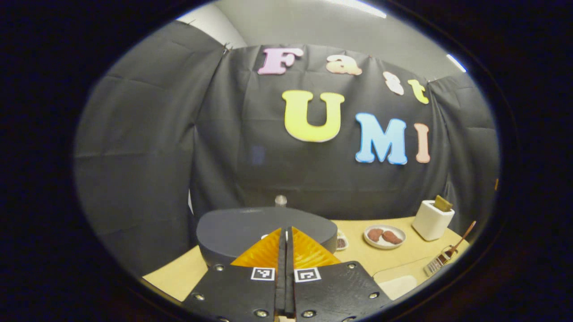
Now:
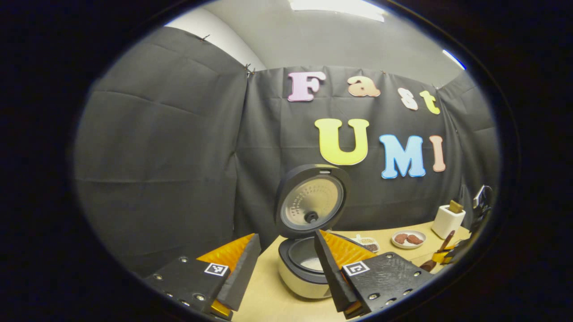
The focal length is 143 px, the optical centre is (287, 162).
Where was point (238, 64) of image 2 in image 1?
[216, 43]
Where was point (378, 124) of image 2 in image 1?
[356, 103]
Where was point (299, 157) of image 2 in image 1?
[261, 130]
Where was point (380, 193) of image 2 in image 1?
[352, 178]
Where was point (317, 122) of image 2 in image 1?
[284, 94]
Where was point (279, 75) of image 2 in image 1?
[255, 51]
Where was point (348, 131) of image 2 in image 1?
[320, 105]
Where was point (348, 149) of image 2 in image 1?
[317, 123]
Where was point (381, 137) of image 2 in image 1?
[358, 116]
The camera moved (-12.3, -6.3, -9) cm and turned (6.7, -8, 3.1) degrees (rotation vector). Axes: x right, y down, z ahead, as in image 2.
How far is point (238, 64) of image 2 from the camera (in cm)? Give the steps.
In image 1: (216, 43)
Lens distortion: too large to triangulate
Depth ≈ 93.3 cm
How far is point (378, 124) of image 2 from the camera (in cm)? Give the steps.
In image 1: (356, 103)
Lens distortion: too large to triangulate
Depth ≈ 78.7 cm
